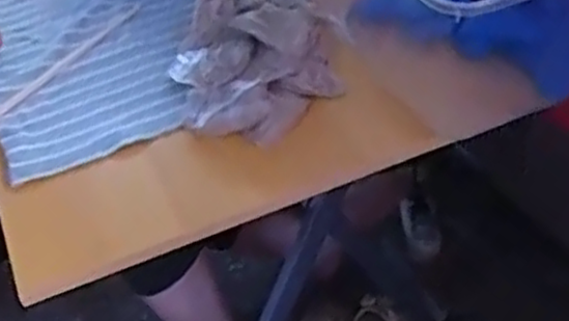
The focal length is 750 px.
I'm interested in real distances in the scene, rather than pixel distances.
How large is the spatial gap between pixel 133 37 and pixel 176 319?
1.100 feet

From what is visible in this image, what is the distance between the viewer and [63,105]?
0.694 meters

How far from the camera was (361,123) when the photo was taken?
0.640 m

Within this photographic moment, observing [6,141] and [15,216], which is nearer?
[15,216]

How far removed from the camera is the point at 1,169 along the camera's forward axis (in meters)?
0.626

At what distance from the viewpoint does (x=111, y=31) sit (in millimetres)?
804

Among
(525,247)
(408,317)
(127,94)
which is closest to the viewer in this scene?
(127,94)

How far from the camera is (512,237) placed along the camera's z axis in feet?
4.015

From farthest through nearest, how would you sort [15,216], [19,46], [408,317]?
[408,317]
[19,46]
[15,216]

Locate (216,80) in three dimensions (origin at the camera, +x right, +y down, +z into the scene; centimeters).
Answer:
(-5.9, -6.9, 65.1)

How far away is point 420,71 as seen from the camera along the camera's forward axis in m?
0.686

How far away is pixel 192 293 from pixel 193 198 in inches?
13.35

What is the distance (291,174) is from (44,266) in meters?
0.198

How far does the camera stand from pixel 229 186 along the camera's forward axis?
587 millimetres

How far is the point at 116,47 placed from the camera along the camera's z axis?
2.539 feet

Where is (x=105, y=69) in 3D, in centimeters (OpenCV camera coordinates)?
(-17.7, -9.0, 74.0)

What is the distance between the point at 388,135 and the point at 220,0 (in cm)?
20.9

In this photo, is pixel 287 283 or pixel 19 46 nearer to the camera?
pixel 19 46

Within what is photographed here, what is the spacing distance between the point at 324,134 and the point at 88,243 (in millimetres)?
213

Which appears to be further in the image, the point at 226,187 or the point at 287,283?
the point at 287,283

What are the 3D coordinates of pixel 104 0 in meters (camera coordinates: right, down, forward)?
(-0.209, -0.185, 0.862)

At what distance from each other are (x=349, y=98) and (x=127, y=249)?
24.1 cm

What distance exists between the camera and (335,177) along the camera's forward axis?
605 millimetres
